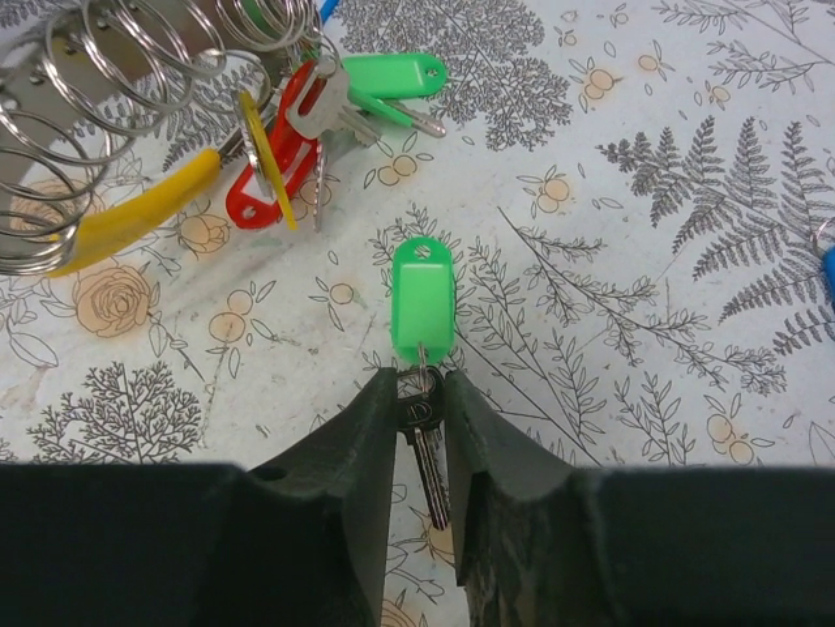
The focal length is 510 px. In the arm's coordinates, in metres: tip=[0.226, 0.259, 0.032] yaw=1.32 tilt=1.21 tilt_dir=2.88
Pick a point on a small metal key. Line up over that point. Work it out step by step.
Small metal key: pixel (427, 446)
Spot straight below the gripper: (418, 398)
Error right in the image ≈ 0.003 m
Error up in the image ≈ -0.016 m
Image right, in the arm's axes = (cos(yaw), sin(yaw)) = (cos(1.32), sin(1.32)) = (0.248, 0.969)
Image up, in the arm's axes = (-sin(yaw), cos(yaw)) = (-0.969, 0.248)
Move = error right × image right + error up × image up = 0.003 × (0.248, 0.969) + (-0.016) × (-0.969, 0.248) = (0.016, -0.001) m
Target = tip + move = (0.226, 0.259) + (0.016, -0.001) = (0.242, 0.258) m
Distance to move = √(0.016² + (-0.001)²) = 0.016 m
Already lined up (within 0.02 m)? 0.016 < 0.02, so yes
